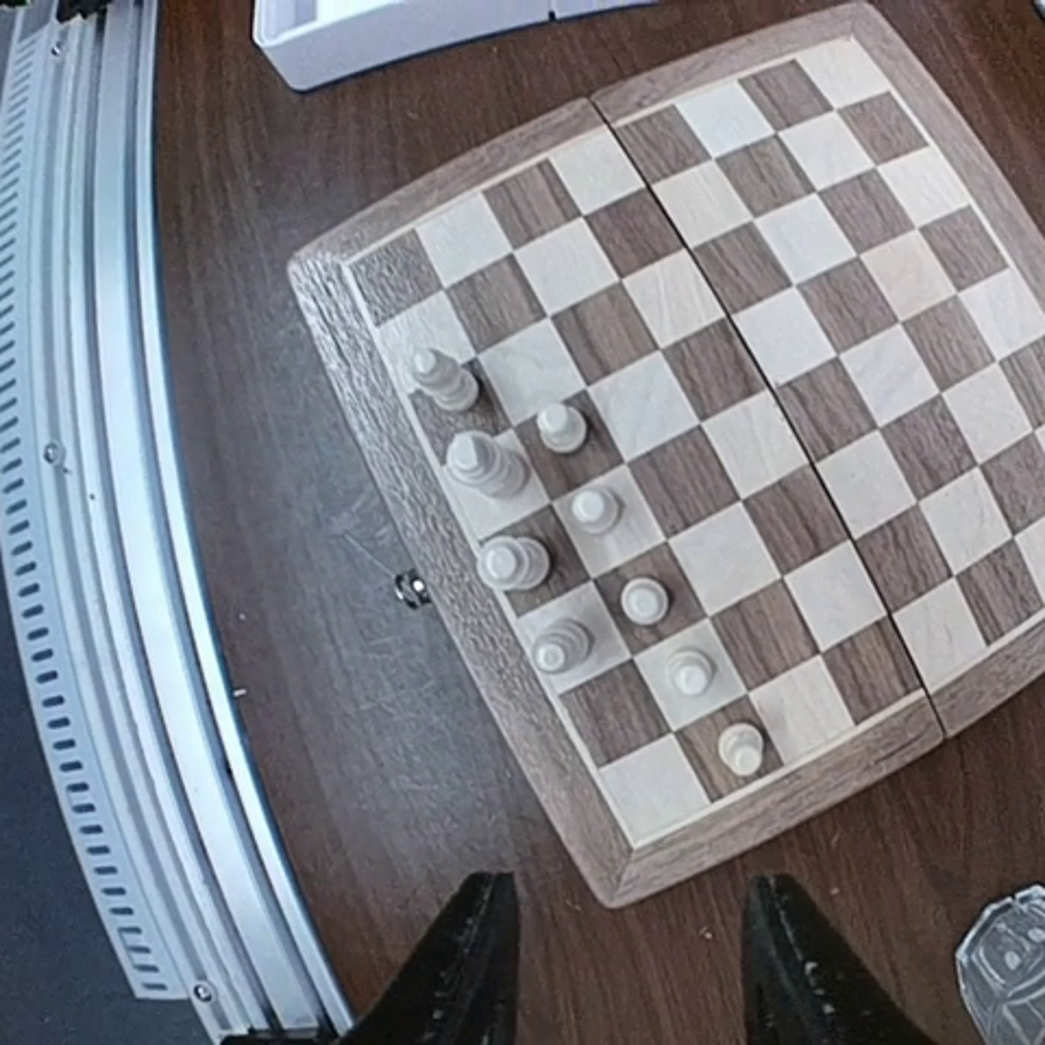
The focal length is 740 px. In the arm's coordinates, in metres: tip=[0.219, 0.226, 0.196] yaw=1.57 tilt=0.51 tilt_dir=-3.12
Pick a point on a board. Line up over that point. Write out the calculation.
Board: pixel (871, 447)
Spot straight below the gripper: (635, 718)
Error right in the picture ≈ 0.087 m
Error up in the picture ≈ 0.094 m
Picture right, in the arm's axes = (cos(yaw), sin(yaw)) = (cos(1.57), sin(1.57)) = (0.001, 1.000)
Picture up, in the arm's axes = (-sin(yaw), cos(yaw)) = (-1.000, 0.001)
Move = error right × picture right + error up × picture up = 0.087 × (0.001, 1.000) + 0.094 × (-1.000, 0.001) = (-0.094, 0.087) m
New position = tip + move = (0.219, 0.226) + (-0.094, 0.087) = (0.125, 0.313) m
Distance to move = √((-0.094)² + 0.087²) = 0.128 m
Lined up before the move (within 0.02 m)? 0.128 ≥ 0.02, so no
